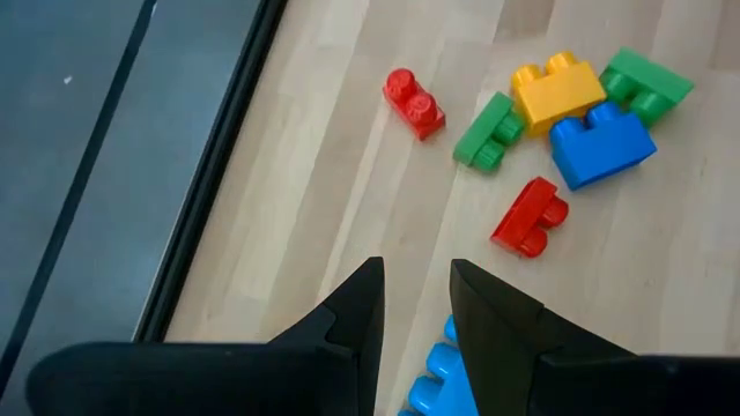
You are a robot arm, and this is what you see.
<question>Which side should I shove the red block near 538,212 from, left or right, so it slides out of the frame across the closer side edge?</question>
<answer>left</answer>
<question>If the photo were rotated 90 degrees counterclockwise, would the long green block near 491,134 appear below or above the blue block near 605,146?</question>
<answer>below</answer>
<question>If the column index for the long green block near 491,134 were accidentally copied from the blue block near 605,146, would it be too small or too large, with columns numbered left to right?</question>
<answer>too large</answer>
